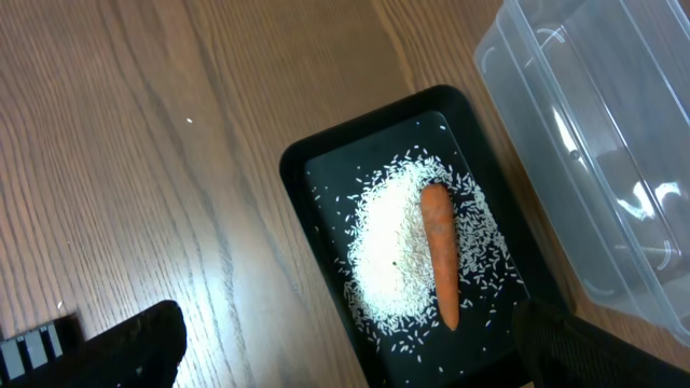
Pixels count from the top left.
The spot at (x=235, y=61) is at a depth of 36.4 centimetres.
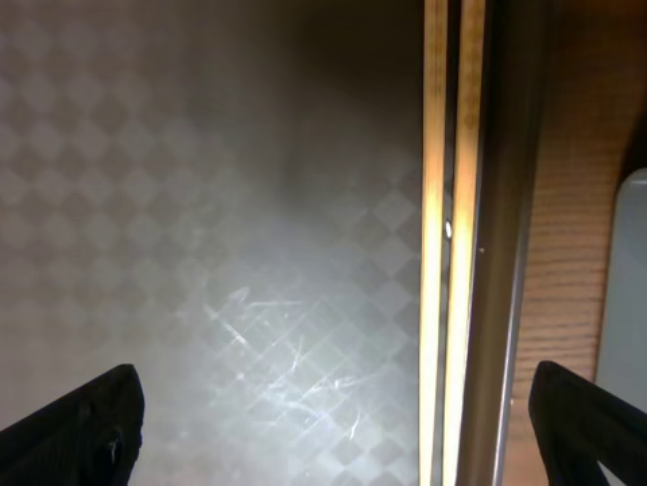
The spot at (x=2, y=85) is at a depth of 16.5 centimetres.
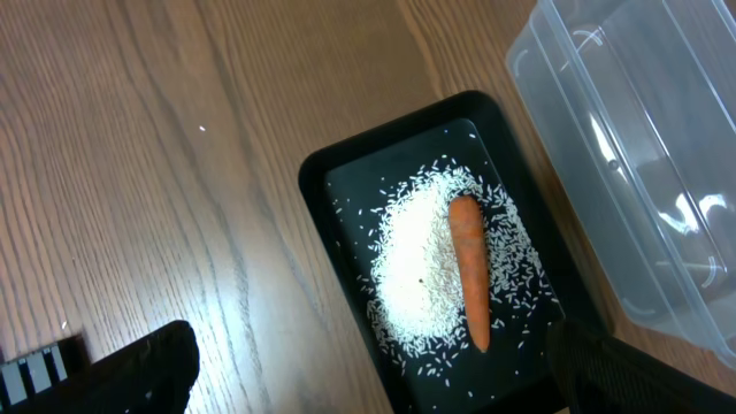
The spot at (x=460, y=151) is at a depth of 35.9 centimetres.
